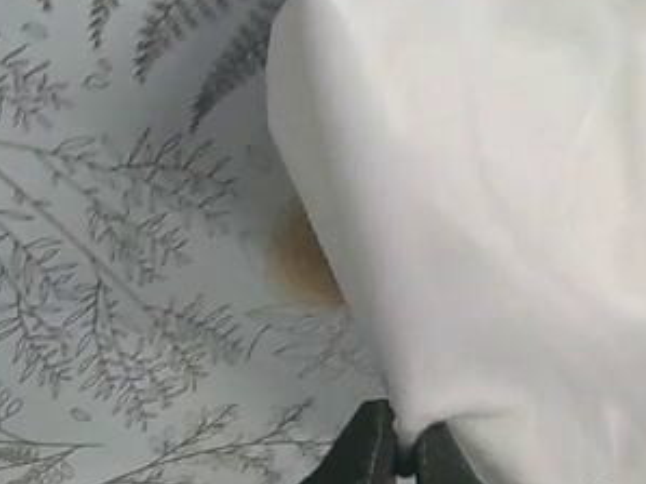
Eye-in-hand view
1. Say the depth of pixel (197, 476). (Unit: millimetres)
About 256 millimetres.
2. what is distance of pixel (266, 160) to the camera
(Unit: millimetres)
About 233 millimetres.
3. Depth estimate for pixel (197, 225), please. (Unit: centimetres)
About 23.0 centimetres.
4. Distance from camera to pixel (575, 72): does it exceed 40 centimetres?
No.
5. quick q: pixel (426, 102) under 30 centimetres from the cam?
Yes.
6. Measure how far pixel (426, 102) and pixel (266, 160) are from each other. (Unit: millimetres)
About 52 millimetres.
